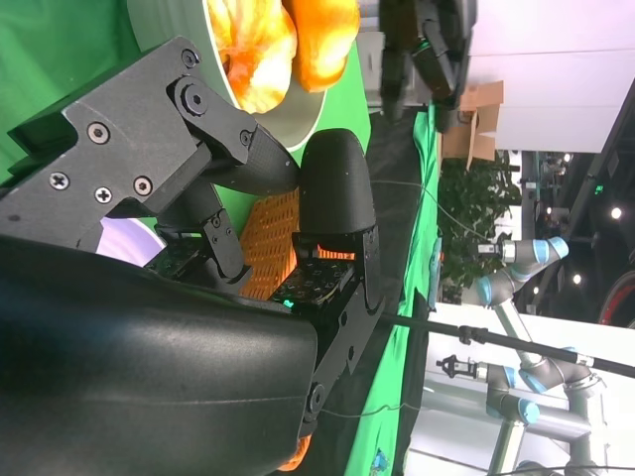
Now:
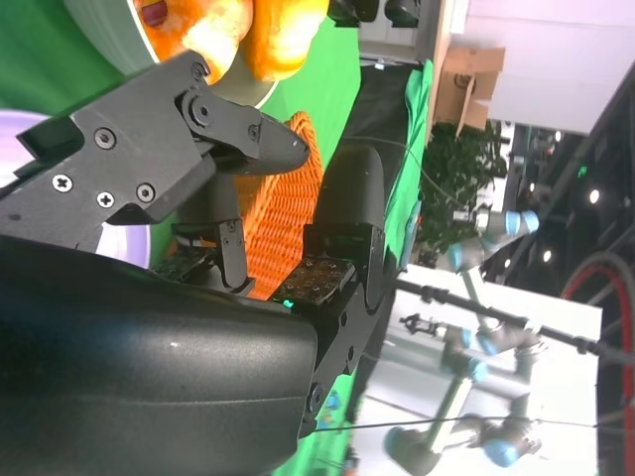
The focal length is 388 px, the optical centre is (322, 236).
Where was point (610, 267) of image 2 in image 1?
out of view
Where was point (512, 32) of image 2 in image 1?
[507, 66]
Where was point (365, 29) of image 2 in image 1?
[368, 79]
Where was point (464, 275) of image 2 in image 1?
[497, 308]
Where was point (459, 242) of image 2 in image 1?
[486, 275]
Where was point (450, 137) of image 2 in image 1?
[460, 171]
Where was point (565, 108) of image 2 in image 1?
[571, 131]
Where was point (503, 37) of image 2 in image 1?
[500, 71]
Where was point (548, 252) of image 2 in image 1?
[577, 276]
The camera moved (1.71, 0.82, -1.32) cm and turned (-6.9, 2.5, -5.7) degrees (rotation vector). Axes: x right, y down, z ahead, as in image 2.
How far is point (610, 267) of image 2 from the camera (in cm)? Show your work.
Match in image 1: out of view, so can't triangulate
Depth ≈ 438.7 cm
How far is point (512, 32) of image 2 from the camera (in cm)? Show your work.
Match in image 1: (507, 66)
Lens distortion: small
Corrected for the turn = (507, 66) rotated by (6.9, -2.5, 5.7) degrees = (516, 31)
Parallax in x = 516 − 512 = 4 px, too small to triangulate
Depth ≈ 218.2 cm
